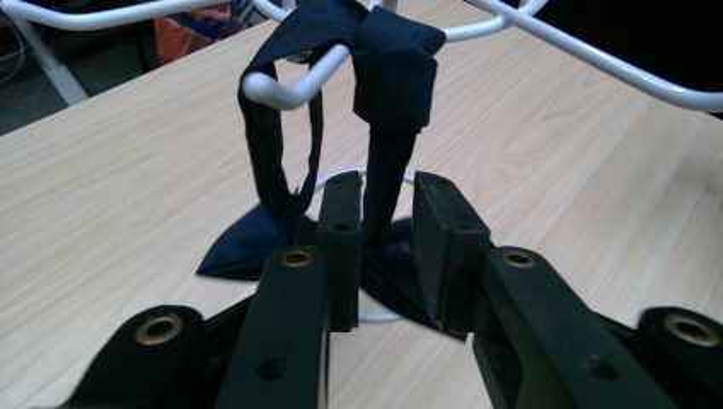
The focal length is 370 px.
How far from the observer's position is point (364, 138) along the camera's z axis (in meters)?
0.359

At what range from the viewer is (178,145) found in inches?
13.48

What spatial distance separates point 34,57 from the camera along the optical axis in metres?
1.265

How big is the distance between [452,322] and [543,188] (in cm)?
28.7

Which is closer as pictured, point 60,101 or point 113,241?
point 113,241

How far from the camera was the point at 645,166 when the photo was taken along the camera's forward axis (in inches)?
14.01

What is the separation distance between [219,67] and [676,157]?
1.606 feet

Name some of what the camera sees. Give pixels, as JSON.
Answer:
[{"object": "dark navy tie-like strap", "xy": [393, 69]}]

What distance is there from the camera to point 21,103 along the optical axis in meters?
1.203

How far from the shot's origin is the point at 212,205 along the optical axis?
30.5 cm

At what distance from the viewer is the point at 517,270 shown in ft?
0.234

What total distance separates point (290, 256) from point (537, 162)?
0.334 meters

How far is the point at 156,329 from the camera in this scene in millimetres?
59

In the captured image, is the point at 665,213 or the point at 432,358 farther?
the point at 665,213

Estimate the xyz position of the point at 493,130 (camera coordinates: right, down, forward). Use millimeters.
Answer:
(136, -75, 374)

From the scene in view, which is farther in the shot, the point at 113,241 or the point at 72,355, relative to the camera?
the point at 113,241

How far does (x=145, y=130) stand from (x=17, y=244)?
0.449 ft

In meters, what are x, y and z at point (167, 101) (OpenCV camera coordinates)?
(-0.198, -0.106, 0.379)
